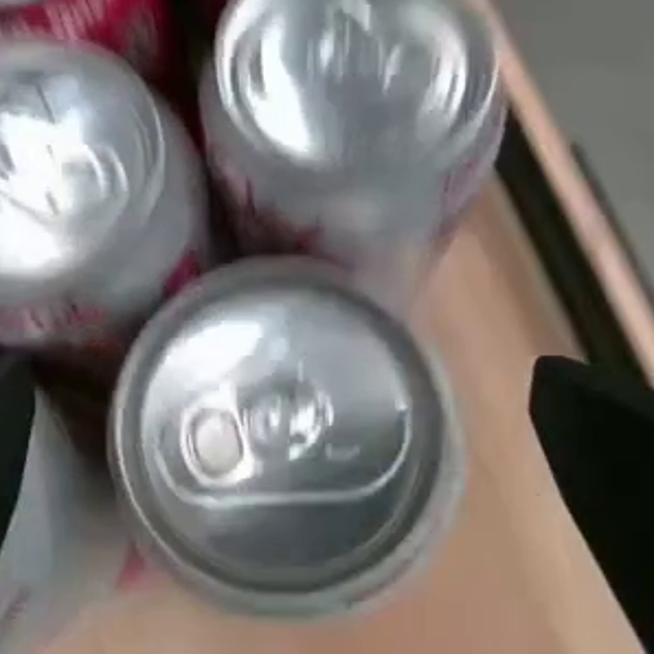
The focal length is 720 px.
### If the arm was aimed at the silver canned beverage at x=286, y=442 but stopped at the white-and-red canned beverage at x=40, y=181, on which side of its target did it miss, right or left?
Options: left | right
left

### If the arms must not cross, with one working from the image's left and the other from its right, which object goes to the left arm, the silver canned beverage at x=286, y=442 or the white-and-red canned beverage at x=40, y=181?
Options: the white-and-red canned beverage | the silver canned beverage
the white-and-red canned beverage

